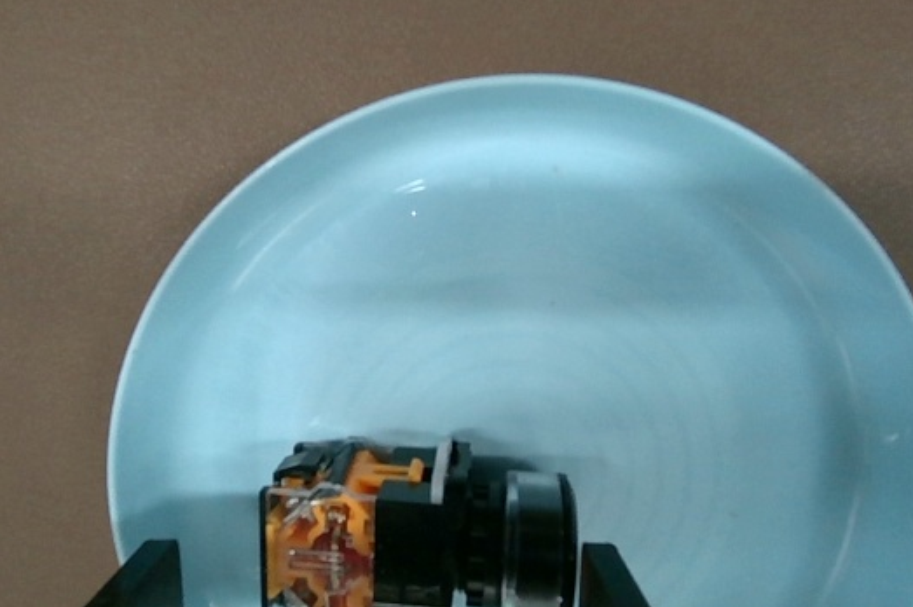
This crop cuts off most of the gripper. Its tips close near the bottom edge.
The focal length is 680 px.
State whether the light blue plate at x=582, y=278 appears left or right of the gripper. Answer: I'm going with right.
